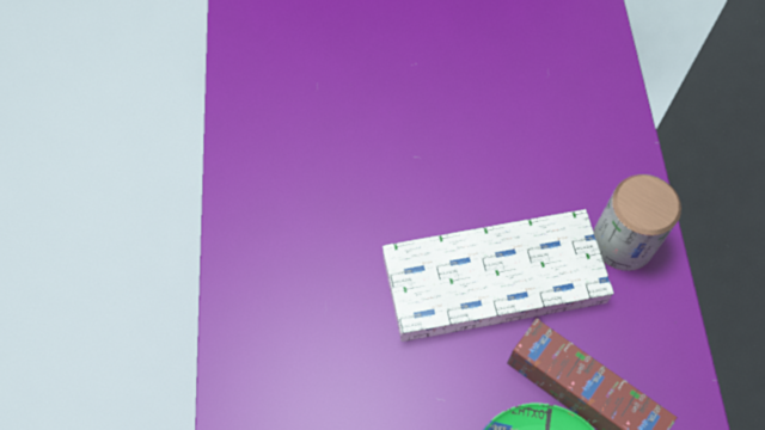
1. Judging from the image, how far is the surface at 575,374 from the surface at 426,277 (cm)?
19.5
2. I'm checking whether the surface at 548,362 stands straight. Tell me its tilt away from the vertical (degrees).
90
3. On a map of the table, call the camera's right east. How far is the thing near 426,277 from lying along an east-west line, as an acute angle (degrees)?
11
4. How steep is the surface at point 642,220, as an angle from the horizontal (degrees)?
0
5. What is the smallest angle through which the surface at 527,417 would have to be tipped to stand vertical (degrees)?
66
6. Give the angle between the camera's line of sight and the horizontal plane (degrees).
64
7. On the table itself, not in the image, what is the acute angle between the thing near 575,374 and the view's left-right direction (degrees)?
38
